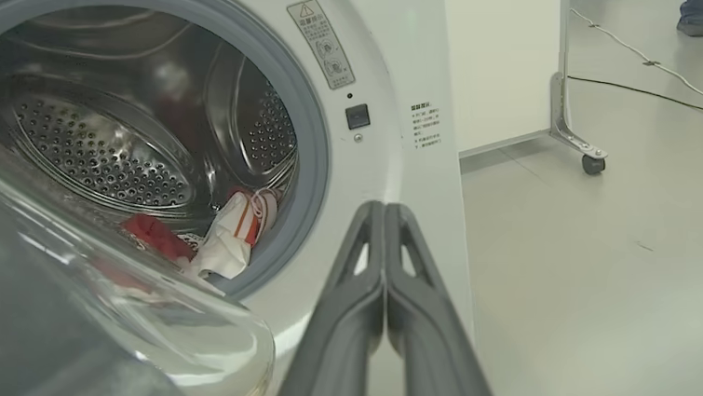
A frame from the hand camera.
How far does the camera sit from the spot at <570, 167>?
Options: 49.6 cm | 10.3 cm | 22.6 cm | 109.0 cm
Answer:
109.0 cm
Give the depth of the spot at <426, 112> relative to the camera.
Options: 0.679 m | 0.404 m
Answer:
0.404 m
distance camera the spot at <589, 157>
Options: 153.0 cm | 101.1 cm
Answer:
101.1 cm
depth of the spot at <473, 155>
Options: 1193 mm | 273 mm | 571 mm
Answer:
1193 mm
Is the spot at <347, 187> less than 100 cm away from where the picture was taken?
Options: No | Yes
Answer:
Yes
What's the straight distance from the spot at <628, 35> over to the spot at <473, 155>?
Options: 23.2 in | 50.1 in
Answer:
50.1 in
